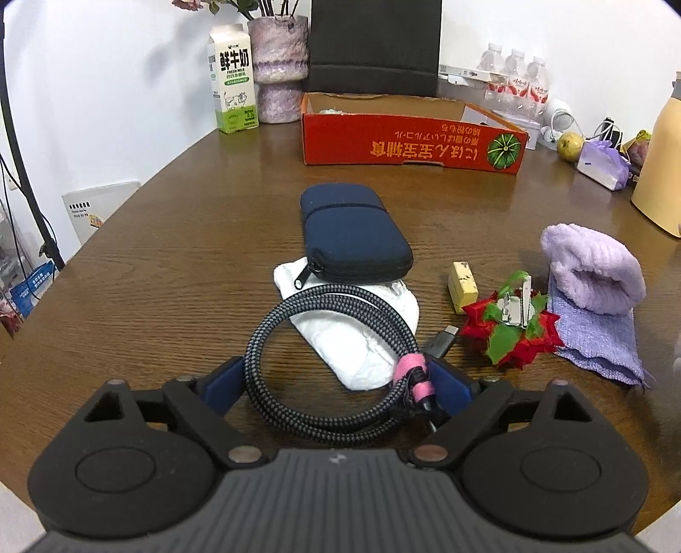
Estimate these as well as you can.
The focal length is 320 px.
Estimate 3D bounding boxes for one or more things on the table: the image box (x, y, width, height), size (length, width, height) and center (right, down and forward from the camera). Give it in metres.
- red flower hair clip: [460, 271, 104, 97]; [0.054, 0.047, 0.039]; [0.099, 0.034, 0.165] m

